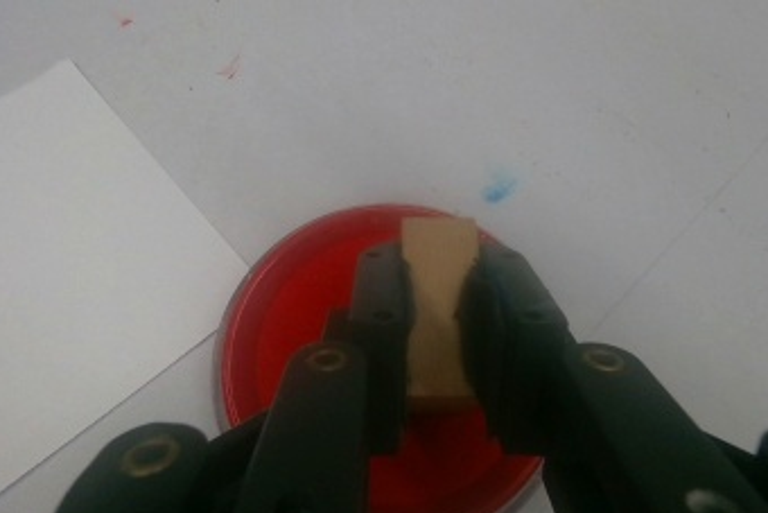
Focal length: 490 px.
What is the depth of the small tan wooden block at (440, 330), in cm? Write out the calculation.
True span ~ 3.8 cm
Edges: (440, 218), (440, 410)
Span in the image = 410 - 218 = 192 px
Distance from the camera = focal length * true span / span in the image = 490 * 3.8 / 192 = 9.7 cm
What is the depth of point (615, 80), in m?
0.167
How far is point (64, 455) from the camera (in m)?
0.110
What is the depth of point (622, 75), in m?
0.168
